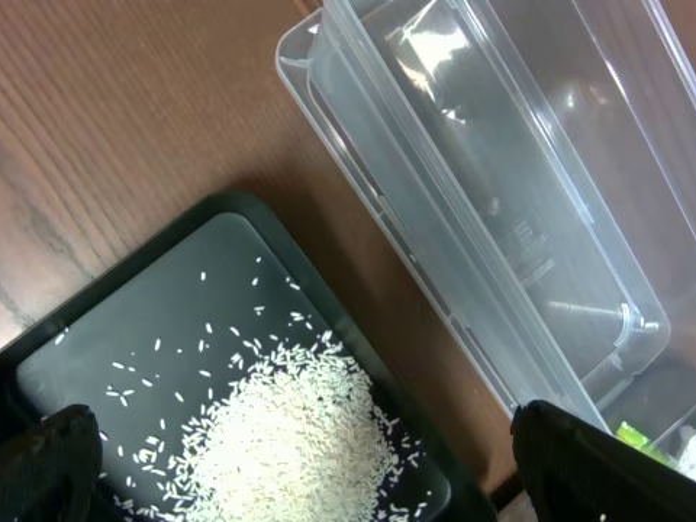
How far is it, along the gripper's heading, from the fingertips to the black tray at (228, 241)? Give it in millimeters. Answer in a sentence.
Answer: In the gripper's forward direction, the gap from the tips to the black tray at (228, 241) measures 190 millimeters.
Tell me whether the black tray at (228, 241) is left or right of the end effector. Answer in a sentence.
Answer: With respect to the fingers, the black tray at (228, 241) is located on the left.
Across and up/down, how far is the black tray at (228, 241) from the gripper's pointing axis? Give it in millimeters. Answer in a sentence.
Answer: The in-plane displacement from the gripper axis to the black tray at (228, 241) amounts to 45 millimeters left and 42 millimeters down.
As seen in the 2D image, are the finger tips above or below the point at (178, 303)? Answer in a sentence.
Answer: The finger tips appear below the point at (178, 303) in the 2D image.
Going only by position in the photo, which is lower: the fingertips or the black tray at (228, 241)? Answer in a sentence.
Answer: In the photo, the fingertips appear lower than the black tray at (228, 241).
